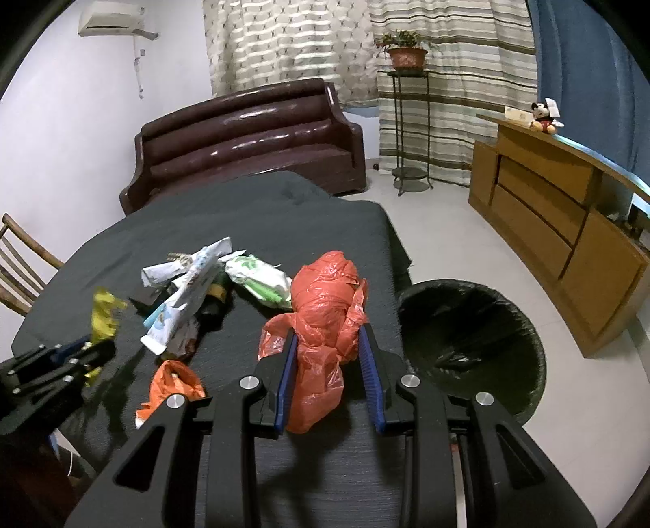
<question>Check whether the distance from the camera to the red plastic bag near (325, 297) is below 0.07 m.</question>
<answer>nope</answer>
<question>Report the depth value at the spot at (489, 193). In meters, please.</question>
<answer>The camera is 1.21 m from the spot at (489, 193).</answer>
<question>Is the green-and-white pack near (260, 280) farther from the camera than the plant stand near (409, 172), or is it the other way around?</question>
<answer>The plant stand is the more distant one.</answer>
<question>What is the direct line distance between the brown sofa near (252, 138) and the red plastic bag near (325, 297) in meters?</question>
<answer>That's roughly 2.10 m.</answer>
